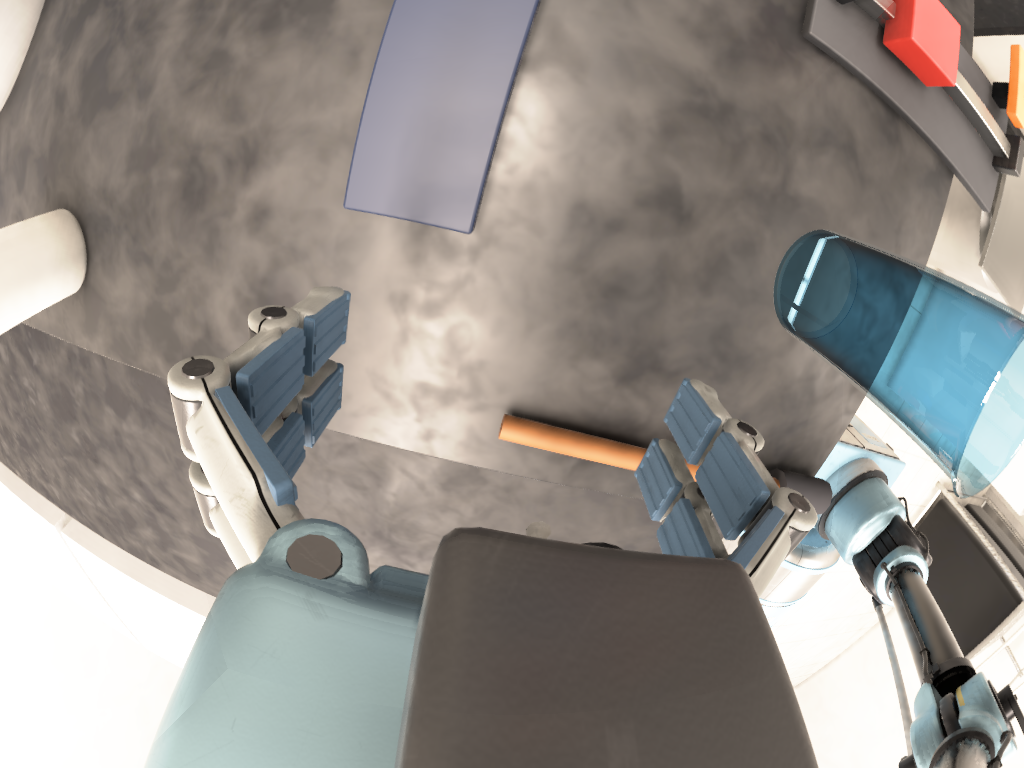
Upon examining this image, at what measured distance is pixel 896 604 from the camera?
0.40 metres

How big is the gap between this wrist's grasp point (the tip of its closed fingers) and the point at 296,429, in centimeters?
7.3

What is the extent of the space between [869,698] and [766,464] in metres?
4.68

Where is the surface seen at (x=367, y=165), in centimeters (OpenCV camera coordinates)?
(-7.2, -10.9, 18.2)

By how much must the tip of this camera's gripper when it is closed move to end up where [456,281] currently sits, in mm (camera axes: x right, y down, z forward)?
(-29, -59, 77)

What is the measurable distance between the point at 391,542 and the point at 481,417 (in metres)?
0.21

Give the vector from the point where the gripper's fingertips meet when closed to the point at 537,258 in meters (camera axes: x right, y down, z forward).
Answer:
(0.015, -0.070, 0.070)

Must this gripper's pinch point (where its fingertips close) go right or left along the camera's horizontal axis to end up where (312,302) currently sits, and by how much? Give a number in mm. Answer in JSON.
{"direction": "left", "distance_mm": 58}

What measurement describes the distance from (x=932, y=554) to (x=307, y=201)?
317.7 centimetres

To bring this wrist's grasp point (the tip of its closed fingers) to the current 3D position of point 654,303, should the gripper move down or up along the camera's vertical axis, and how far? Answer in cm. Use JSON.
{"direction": "up", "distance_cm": 4.9}

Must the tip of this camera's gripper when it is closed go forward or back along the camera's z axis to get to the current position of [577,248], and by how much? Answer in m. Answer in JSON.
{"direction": "forward", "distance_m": 0.067}

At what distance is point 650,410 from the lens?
265 millimetres

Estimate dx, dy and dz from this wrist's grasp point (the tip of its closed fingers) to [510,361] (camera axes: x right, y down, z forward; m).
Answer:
(0.001, -0.016, 0.100)

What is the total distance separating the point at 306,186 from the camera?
0.20 metres

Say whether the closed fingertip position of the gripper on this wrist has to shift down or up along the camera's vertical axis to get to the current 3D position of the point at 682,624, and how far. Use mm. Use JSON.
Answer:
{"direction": "down", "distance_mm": 16}

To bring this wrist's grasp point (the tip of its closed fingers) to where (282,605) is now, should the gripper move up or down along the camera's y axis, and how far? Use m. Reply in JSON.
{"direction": "down", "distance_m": 0.023}

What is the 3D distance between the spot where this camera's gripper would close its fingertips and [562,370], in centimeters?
10.8

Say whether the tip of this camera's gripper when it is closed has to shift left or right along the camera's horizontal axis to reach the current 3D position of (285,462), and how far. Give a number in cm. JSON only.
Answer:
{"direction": "left", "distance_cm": 6.3}

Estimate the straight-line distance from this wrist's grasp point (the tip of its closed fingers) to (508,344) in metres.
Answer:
0.10

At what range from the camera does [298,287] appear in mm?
227
